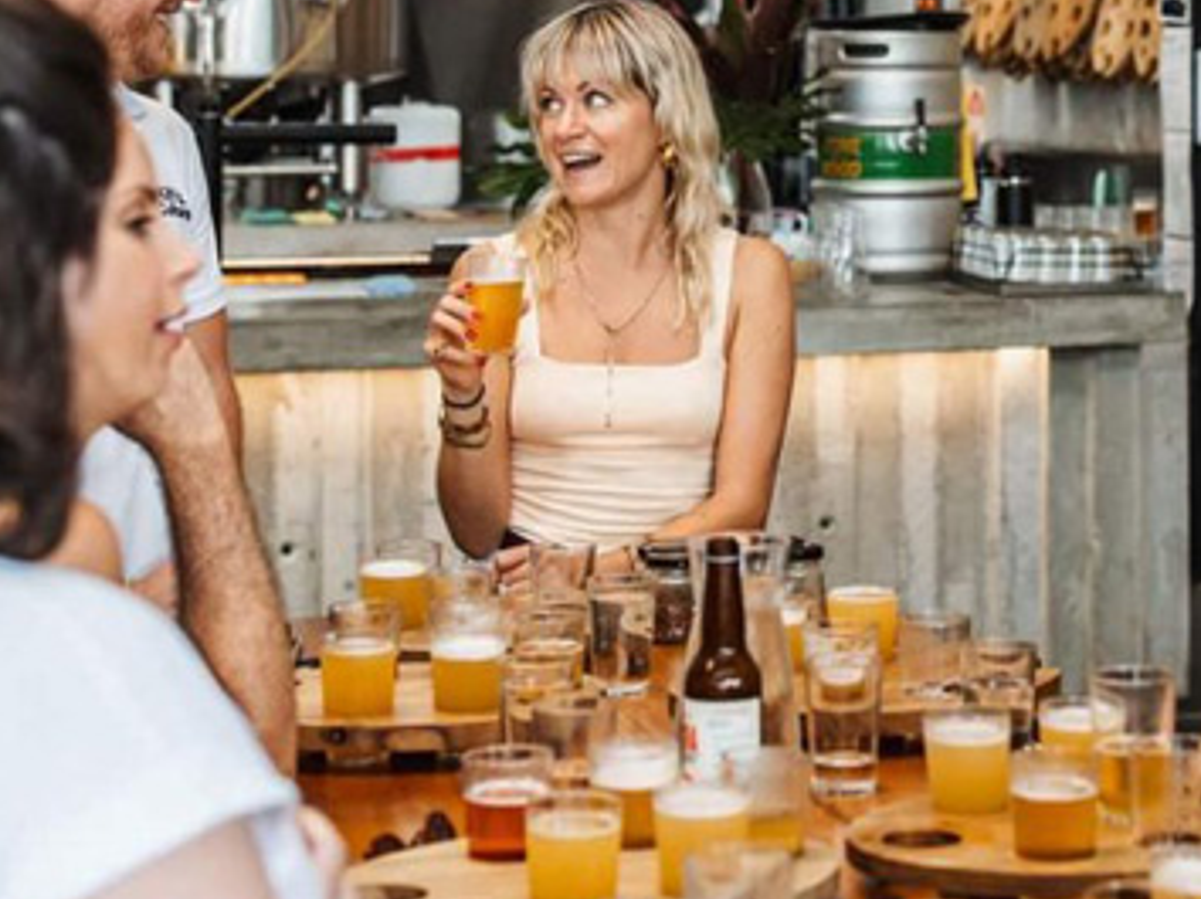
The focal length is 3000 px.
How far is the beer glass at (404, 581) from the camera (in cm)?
359.4
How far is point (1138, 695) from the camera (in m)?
2.72
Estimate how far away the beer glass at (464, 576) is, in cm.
351.2
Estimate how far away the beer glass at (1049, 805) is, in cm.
252.3
